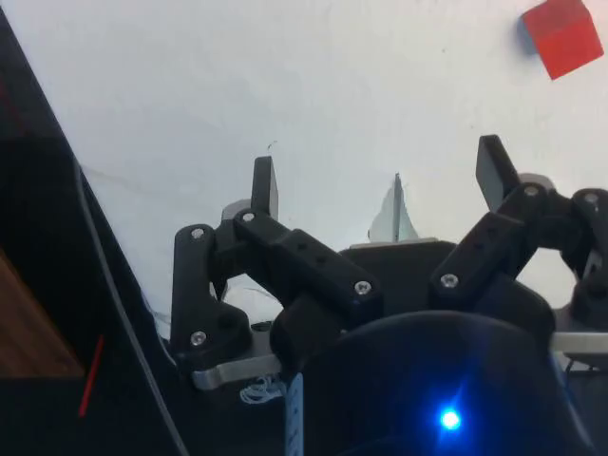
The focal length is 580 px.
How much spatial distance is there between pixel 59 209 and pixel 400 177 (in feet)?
2.853

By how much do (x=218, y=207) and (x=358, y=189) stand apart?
183 millimetres

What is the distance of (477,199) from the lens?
72.6 centimetres

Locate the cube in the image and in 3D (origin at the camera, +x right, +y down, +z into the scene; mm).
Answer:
(562,35), at (223, -176, 506)

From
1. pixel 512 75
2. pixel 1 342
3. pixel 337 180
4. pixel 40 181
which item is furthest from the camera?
pixel 40 181

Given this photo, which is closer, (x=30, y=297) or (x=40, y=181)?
(x=30, y=297)

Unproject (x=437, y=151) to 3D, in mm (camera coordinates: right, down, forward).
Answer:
(152, -100, 670)

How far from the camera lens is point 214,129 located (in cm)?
65.2

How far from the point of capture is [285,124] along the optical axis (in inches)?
25.43

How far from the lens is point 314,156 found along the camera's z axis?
2.226 ft

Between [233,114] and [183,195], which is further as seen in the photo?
[183,195]

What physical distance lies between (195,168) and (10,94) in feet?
2.794

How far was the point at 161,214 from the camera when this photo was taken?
0.759 m

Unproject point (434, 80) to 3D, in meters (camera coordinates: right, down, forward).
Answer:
(0.133, -0.163, 0.600)

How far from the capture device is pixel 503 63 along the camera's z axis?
584 millimetres

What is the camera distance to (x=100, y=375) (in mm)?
1180

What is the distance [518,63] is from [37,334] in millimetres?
916

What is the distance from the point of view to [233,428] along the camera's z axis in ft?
3.686
